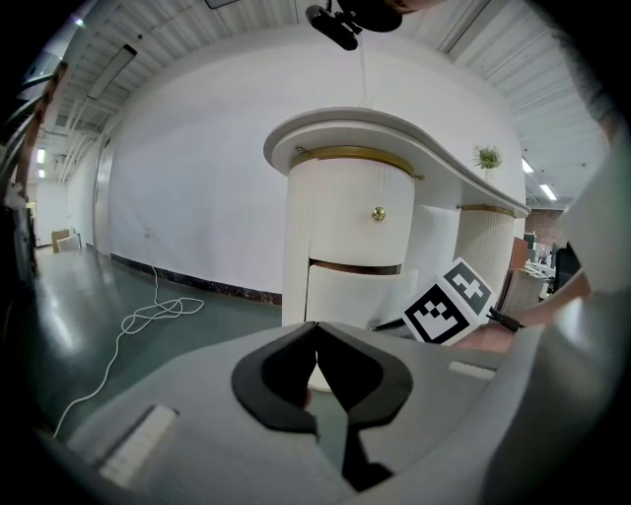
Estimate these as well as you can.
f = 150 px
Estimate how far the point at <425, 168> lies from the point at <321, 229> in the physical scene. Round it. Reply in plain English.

Straight-line distance, the point at <321, 229> to the point at <425, 168>: 31 centimeters.

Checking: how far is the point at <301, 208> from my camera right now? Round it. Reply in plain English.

The point at <301, 208> sits 34 centimeters from the camera.

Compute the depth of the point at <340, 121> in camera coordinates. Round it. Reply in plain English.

Judging by eye, the point at <340, 121> is 20 centimeters from the camera.

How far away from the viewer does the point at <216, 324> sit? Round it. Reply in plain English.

The point at <216, 324> is at a depth of 67 centimeters.

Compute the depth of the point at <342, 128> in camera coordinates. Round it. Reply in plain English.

The point at <342, 128> is at a depth of 21 centimeters.

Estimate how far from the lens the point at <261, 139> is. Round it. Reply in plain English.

The camera sees the point at <261, 139> at a depth of 76 centimeters.

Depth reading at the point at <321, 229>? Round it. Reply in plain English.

The point at <321, 229> lies at roughly 32 centimeters from the camera.

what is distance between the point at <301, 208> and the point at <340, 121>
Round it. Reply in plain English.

Measured point to point, the point at <301, 208> and the point at <340, 121> are 20 centimeters apart.

